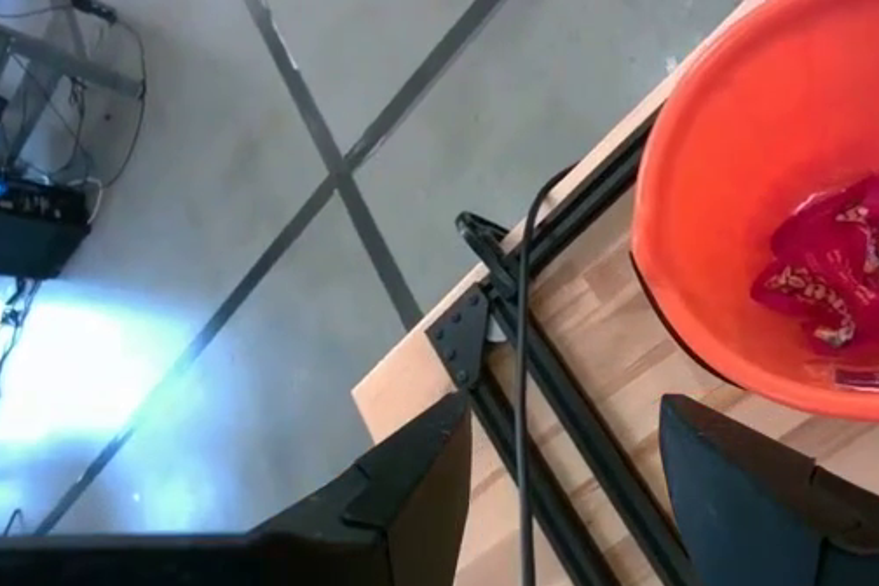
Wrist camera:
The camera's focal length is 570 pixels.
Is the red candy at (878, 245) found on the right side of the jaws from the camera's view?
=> yes
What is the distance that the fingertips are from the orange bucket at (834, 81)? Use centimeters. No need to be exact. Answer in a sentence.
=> The Euclidean distance from the gripper fingertips to the orange bucket at (834, 81) is 23 centimeters.
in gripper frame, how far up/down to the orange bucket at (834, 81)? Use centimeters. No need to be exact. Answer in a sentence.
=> The TCP, moving up or down in the tool frame to center on the orange bucket at (834, 81), needs to go 7 centimeters up.
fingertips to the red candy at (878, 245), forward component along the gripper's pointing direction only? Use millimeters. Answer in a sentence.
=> In the gripper's forward direction, the gap from the tips to the red candy at (878, 245) measures 178 millimeters.
